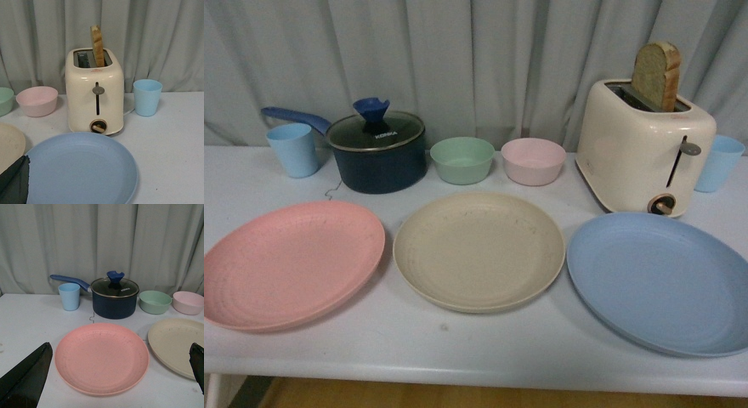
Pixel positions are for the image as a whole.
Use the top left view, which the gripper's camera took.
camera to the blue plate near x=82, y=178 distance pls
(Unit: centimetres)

It's 41.2 cm away.

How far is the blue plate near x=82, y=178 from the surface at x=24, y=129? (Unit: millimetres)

roughly 232 mm

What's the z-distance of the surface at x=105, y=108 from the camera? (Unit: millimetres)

That's 488 mm.

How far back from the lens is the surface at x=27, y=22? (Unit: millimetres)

583 mm, roughly.

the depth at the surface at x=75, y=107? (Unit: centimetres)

Roughly 48.6 cm.

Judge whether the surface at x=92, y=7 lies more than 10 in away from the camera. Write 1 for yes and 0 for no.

1

